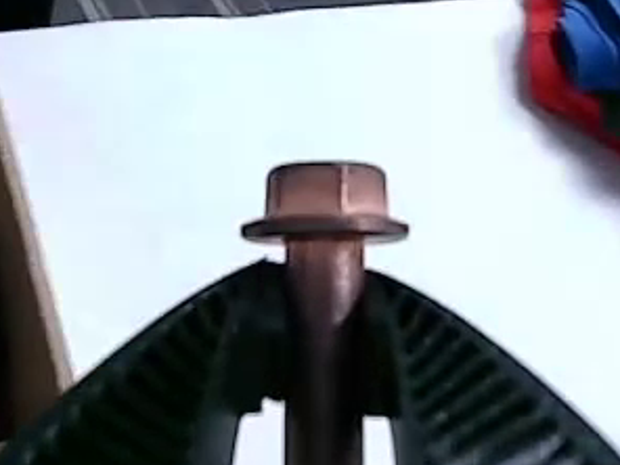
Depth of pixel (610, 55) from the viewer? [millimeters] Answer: ~455 mm
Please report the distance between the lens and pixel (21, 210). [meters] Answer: ~0.318 m
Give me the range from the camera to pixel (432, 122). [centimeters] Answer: ~47.6 cm
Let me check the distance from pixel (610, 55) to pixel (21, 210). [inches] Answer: ~11.4 in
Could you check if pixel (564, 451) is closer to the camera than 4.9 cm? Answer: No
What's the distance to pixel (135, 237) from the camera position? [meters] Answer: ~0.384 m
